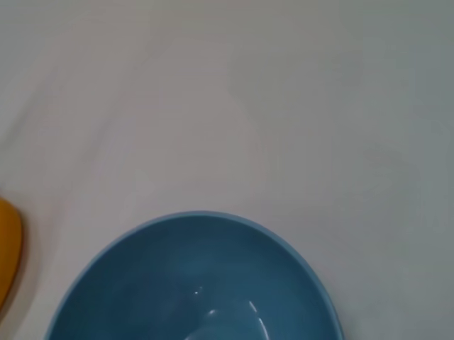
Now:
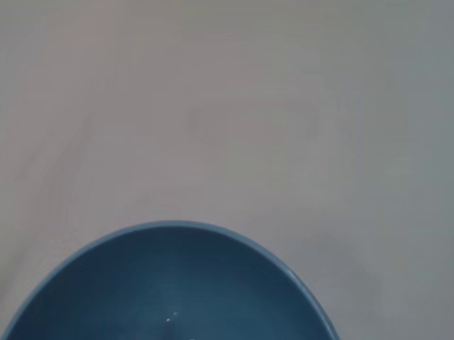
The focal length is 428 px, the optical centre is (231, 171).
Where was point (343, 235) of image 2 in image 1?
[428, 214]
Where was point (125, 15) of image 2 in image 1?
out of view
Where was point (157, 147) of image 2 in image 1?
[225, 121]
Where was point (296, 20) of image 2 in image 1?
out of view
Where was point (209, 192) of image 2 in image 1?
[282, 167]
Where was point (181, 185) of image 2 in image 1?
[253, 160]
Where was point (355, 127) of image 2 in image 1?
[439, 97]
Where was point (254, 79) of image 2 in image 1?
[325, 47]
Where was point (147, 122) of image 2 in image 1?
[214, 95]
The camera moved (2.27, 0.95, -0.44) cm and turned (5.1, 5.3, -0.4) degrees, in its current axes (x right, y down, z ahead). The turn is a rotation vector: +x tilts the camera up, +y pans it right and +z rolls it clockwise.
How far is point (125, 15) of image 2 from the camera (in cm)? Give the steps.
Same point in image 1: out of view, so can't triangulate
Depth ≈ 42.1 cm
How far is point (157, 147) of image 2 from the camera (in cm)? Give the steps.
Same point in image 1: (225, 121)
Lens distortion: small
Corrected for the turn = (225, 121) rotated by (-5.1, -5.3, 0.4) degrees = (186, 159)
Disparity in x = 186 − 157 = 29 px
Pixels from centre = 186 − 231 = -45 px
Depth = (focal length × move right − pixels from centre × move ahead) / disparity = (428 × 2.27 − (-45) × (-0.44)) / 29 = (971.56 − 19.8) / 29 = 951.76 / 29 = 32.8 cm
